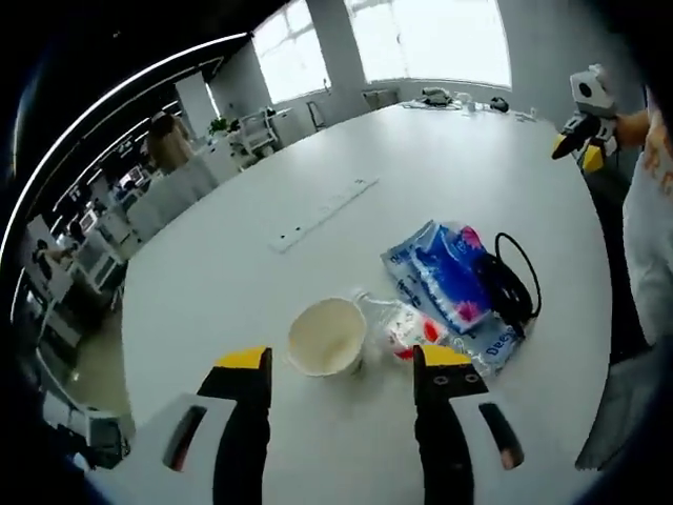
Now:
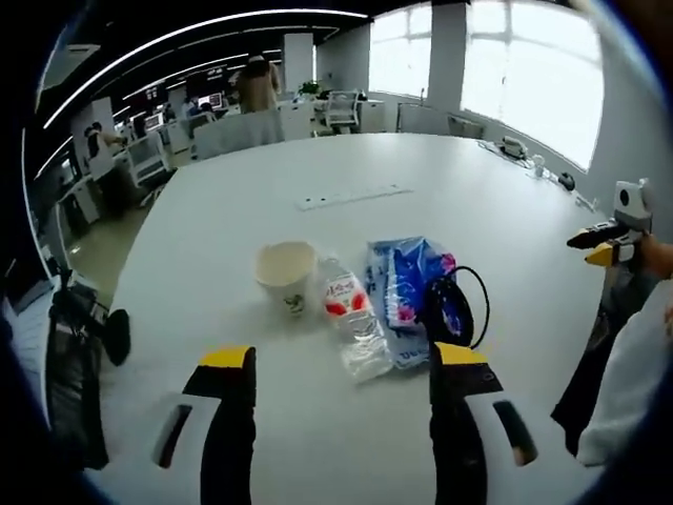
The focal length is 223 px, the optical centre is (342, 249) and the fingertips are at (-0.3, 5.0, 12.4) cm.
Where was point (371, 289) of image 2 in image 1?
[417, 304]
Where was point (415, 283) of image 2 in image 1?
[458, 274]
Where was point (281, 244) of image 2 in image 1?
[305, 312]
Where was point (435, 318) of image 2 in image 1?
[502, 298]
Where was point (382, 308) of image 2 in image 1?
[443, 319]
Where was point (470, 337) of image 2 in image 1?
[530, 303]
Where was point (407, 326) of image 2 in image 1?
[477, 322]
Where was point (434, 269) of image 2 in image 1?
[465, 250]
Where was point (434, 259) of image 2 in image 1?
[457, 239]
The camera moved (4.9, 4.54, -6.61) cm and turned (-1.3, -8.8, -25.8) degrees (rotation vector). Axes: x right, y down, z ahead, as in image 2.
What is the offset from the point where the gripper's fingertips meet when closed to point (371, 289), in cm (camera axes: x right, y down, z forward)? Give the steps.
Same point in image 1: (417, 304)
Lens distortion: small
Without the rotation = (417, 304) rotated by (1.3, 8.8, 25.8) degrees = (423, 338)
Disparity in x = 423 - 371 = 52 px
Pixels from centre = 423 - 342 = 81 px
Depth = (focal length × move right - pixels from centre × move ahead) / disparity = (223 × 4.9 - 81 × (-6.61)) / 52 = (1092.7 - (-535.41)) / 52 = 1628.11 / 52 = 31.3 cm
Right of the camera ≈ 4.2 cm
Down from the camera ≈ 5.7 cm
Offset = (right, down, depth) - fingertips = (4.2, 5.7, 31.3) - (-0.3, 5.0, 12.4) = (4.5, 0.7, 18.9) cm
Would the fingertips close on that exact spot? no
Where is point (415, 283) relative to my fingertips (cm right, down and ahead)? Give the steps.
Same point in image 1: (458, 274)
Lens distortion: too large to triangulate
Estimated depth ≈ 29.9 cm
Right of the camera ≈ 10.3 cm
Down from the camera ≈ 4.7 cm
Offset = (right, down, depth) - fingertips = (10.3, 4.7, 29.9) - (-0.3, 5.0, 12.4) = (10.6, -0.3, 17.5) cm
Would the fingertips close on that exact spot? no
